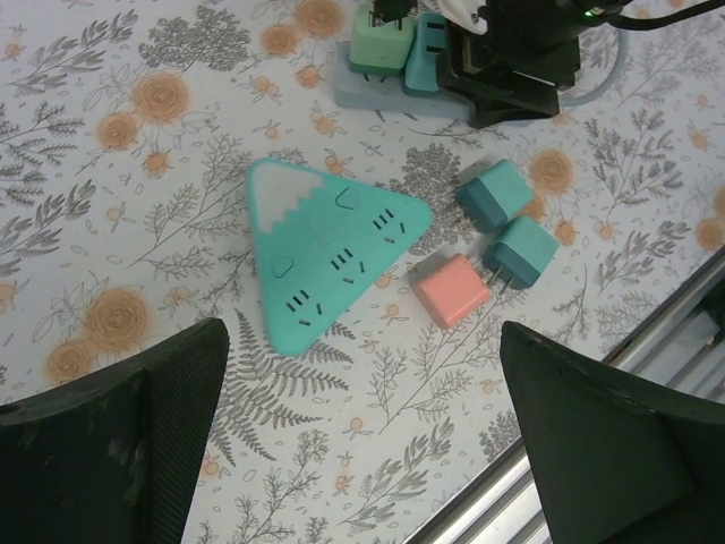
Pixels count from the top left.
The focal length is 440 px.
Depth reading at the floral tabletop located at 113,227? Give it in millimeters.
325 mm.
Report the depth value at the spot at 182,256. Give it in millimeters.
329 mm.
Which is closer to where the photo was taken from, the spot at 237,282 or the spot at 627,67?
The spot at 237,282.
